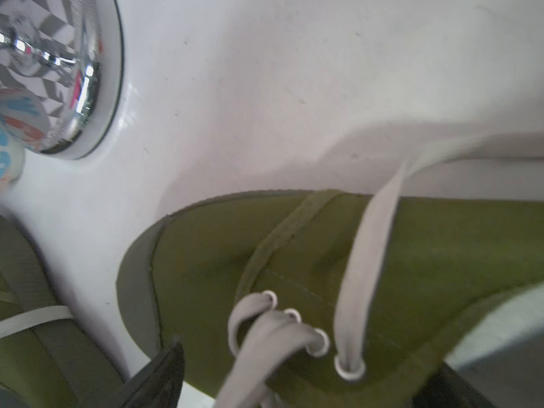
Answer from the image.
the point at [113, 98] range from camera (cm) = 17
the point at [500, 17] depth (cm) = 9
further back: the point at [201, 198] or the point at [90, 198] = point at [90, 198]
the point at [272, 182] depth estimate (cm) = 13
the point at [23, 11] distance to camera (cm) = 17
